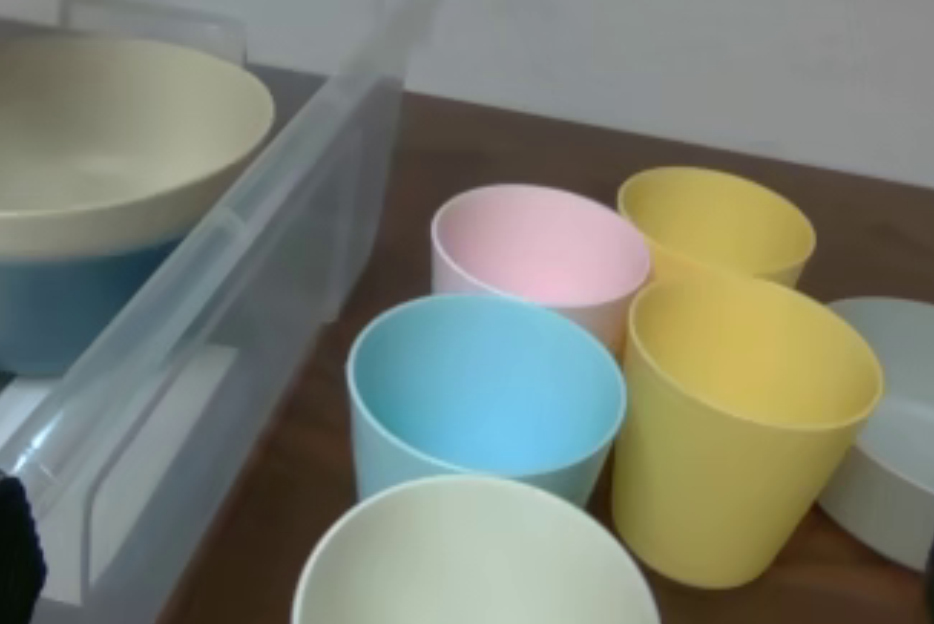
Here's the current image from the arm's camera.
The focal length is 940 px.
1. Annotating this image, I draw a line starting at the gripper and ending at the yellow cup at pixel (748, 363). Does it head left or right?
Right
2. If the yellow cup at pixel (748, 363)'s image x-coordinate (increasing rightward) were mistakenly reported using the light blue cup at pixel (487, 381)'s, would the value be too small or too large?
Too small
